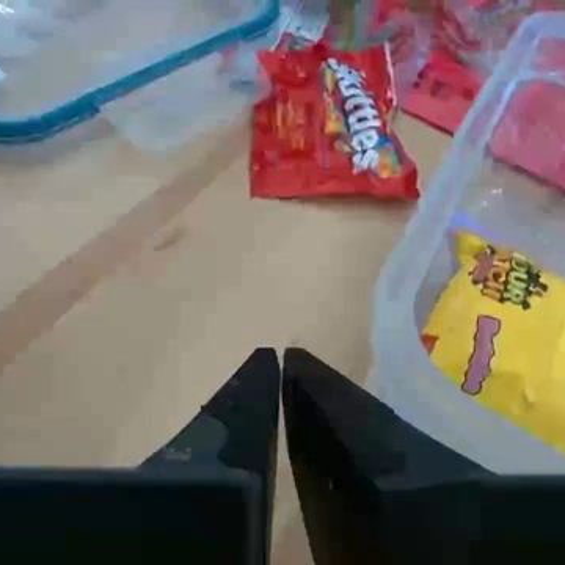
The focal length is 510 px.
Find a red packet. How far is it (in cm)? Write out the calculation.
Location: (327, 146)
Edge pixels: (253, 120), (388, 122)
Span in the image = sqrt((388 - 253)^2 + (122 - 120)^2) = 135 px
Physical span: about 5.9 cm
Depth = focal length * physical span / span in the image = 510 * 5.9 / 135 = 22.3 cm
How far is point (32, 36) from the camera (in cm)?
24.5
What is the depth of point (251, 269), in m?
0.195
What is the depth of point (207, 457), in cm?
6.1
